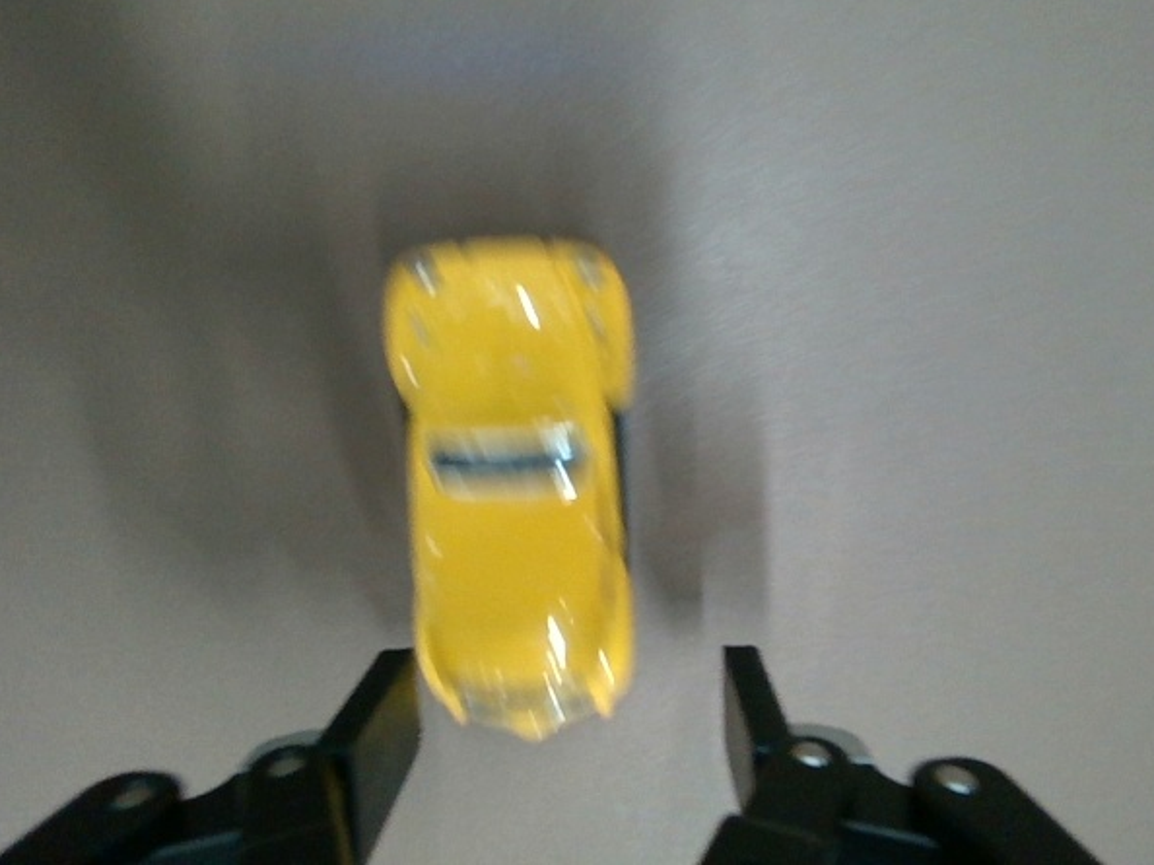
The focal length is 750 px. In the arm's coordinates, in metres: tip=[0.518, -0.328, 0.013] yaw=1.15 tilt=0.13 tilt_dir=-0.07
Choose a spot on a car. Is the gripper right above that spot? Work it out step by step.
Car: pixel (515, 551)
Spot straight below the gripper: (571, 675)
Error right in the picture ≈ -0.009 m
Error up in the picture ≈ 0.039 m
Picture right, in the arm's axes = (cos(yaw), sin(yaw)) = (cos(1.15), sin(1.15)) = (0.408, 0.913)
Picture up, in the arm's axes = (-sin(yaw), cos(yaw)) = (-0.913, 0.408)
Move = error right × picture right + error up × picture up = -0.009 × (0.408, 0.913) + 0.039 × (-0.913, 0.408) = (-0.039, 0.008) m
Target = tip + move = (0.518, -0.328) + (-0.039, 0.008) = (0.479, -0.320) m
Length of the move = √((-0.039)² + 0.008²) = 0.040 m
Lined up (within 0.02 m)? 0.040 ≥ 0.02, so no
